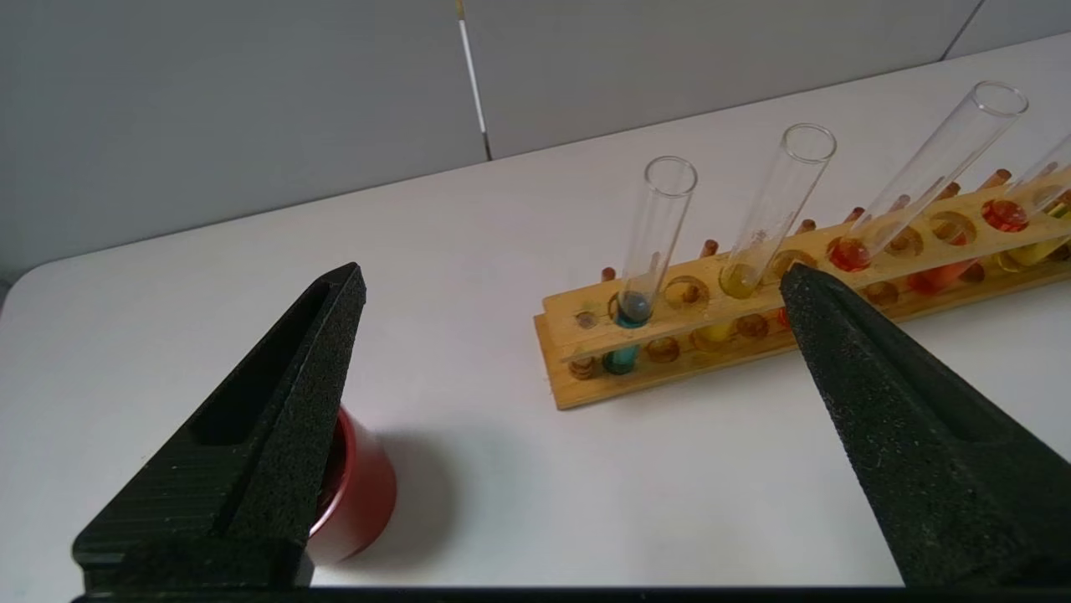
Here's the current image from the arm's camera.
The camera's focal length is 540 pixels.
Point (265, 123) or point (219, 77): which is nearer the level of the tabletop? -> Point (265, 123).
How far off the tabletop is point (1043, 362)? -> About 0.00 metres.
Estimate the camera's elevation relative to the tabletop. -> About 0.34 metres.
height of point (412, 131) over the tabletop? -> About 0.05 metres.
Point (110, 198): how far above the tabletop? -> About 0.05 metres.
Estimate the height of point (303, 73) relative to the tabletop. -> About 0.12 metres.
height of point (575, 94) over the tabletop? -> About 0.05 metres.
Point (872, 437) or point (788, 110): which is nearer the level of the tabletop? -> Point (788, 110).
